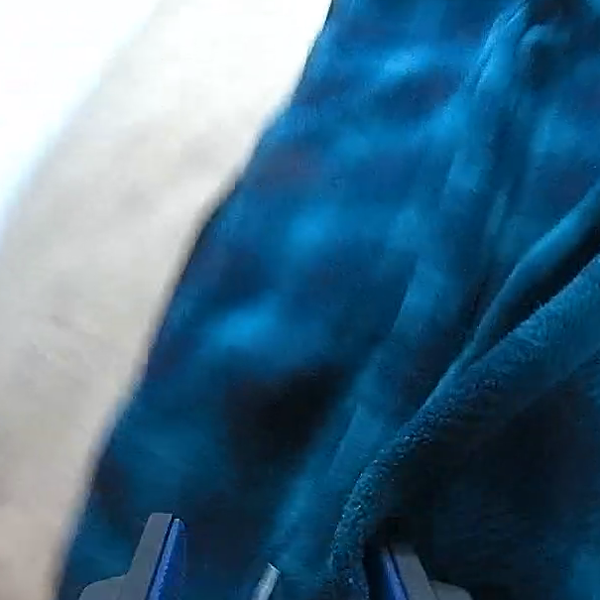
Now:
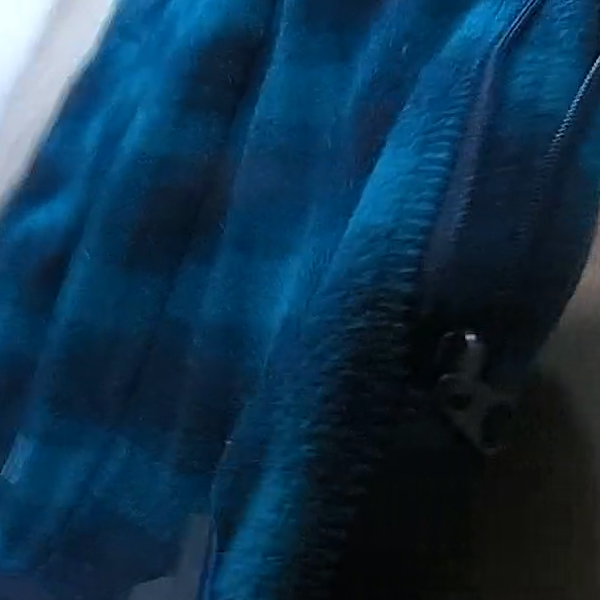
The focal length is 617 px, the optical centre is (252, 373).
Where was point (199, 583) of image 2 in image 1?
on the gripper
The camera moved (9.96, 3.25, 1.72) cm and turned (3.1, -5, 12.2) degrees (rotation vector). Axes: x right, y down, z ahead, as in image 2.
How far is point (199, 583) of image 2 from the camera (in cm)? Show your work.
In image 1: it moves with the camera, so can't triangulate
Depth ≈ 9.4 cm
